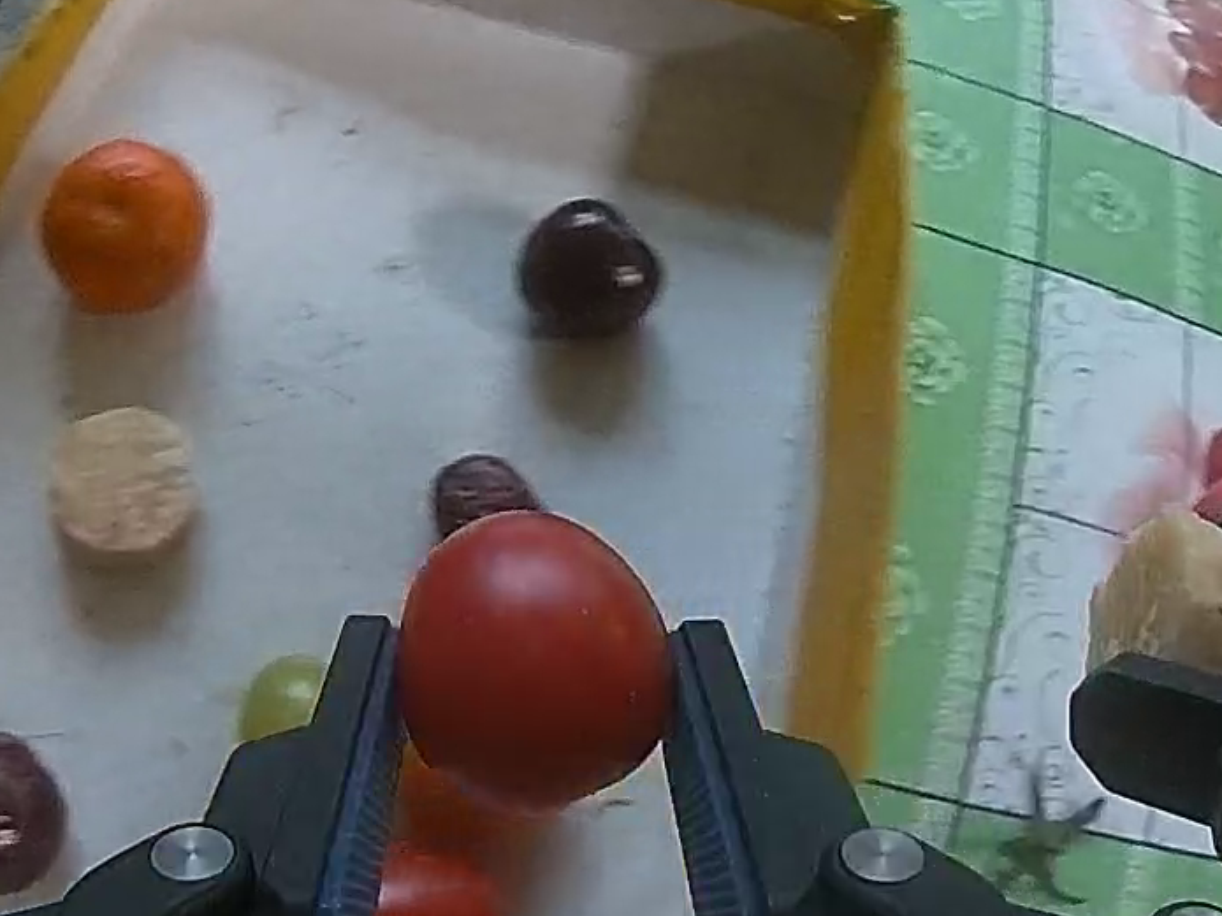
camera depth of the red tomato seen at (537, 649): 10.6 cm
the pale round slice seen at (125, 498) camera depth: 19.6 cm
the red tomato seen at (537, 649) width: 2.8 cm
Euclidean the pale round slice seen at (125, 498)–the orange fruit seen at (125, 213): 5.6 cm
the orange fruit seen at (125, 213) camera depth: 20.2 cm
